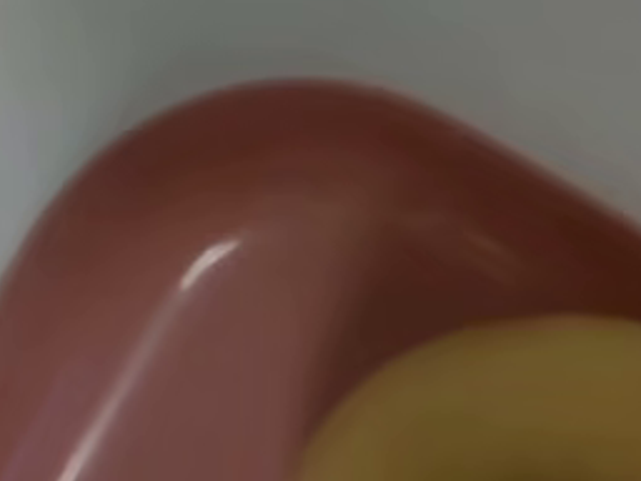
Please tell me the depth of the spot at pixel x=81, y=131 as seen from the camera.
22.8 cm
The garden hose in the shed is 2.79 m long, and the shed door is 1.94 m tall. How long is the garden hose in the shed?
The garden hose is 2.79 m long.
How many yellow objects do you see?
You can see one yellow object.
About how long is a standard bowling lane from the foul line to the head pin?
It is about 18.3 metres (60 feet) long.
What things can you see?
glossy reddish-brown object, rounded yellow object, grey background
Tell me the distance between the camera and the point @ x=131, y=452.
22.2 cm
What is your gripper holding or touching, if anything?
nothing that can be seen
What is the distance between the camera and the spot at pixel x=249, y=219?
22.1 cm
